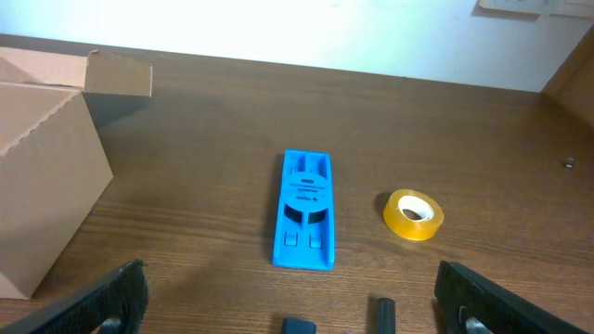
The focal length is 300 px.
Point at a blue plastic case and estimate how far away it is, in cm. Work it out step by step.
Location: (303, 235)
Opposite edges: (278, 207), (333, 213)
Size in pixels = √((333 - 278)² + (213 - 207)²) = 55 px
Real size ≈ 5.2 cm
Distance from the camera = focal length · real size / size in pixels = 300 · 5.2 / 55 = 28.4 cm
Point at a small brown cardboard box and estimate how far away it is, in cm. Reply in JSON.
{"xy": [57, 176], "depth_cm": 23.3}
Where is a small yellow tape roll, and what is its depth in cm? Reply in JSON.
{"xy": [418, 230], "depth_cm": 29.0}
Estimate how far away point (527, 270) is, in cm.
28.5
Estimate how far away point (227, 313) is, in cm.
22.5
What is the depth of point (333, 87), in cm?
54.2
